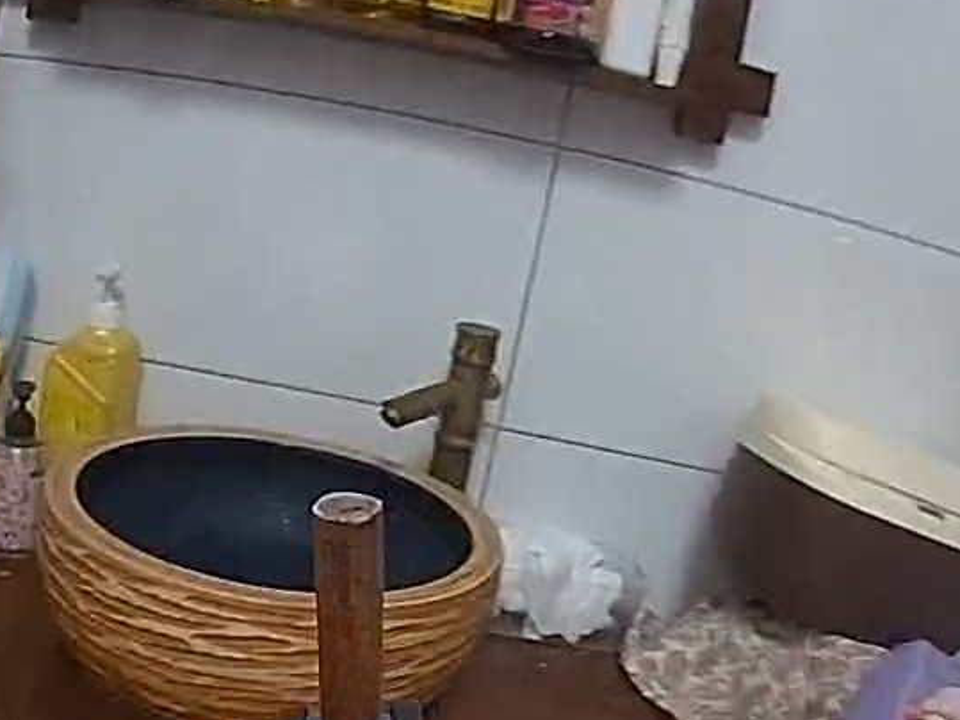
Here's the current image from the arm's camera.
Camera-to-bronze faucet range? Approximately 102.7 cm.
